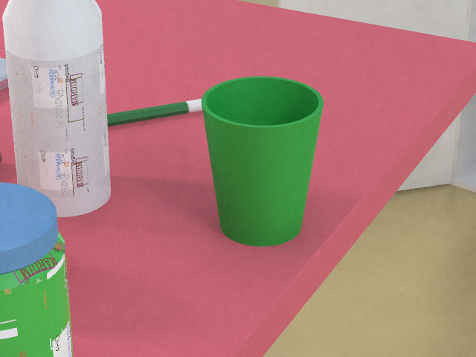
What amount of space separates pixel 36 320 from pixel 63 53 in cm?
26.0

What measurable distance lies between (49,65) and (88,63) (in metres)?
0.03

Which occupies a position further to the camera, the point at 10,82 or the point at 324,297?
the point at 324,297

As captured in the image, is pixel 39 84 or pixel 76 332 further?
pixel 39 84

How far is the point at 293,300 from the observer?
0.78m

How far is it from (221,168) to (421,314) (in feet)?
3.64

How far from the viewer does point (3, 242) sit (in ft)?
1.79

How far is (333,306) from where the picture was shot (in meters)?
1.86

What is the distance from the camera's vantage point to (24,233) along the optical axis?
0.55 metres

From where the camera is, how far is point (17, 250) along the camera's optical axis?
54.7 cm

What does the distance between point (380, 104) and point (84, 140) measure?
0.28 m

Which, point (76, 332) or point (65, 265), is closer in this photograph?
point (65, 265)

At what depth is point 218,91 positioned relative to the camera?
80.5cm

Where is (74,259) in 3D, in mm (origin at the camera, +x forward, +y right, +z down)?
(789, -103, 51)

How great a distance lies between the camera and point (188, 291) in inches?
29.86

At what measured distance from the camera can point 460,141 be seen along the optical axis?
2.15 m

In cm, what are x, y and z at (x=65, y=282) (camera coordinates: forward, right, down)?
(58.1, -8.0, 4.8)

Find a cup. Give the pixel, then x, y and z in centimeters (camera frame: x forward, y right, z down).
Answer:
(261, 155), at (76.3, 1.4, -1.4)
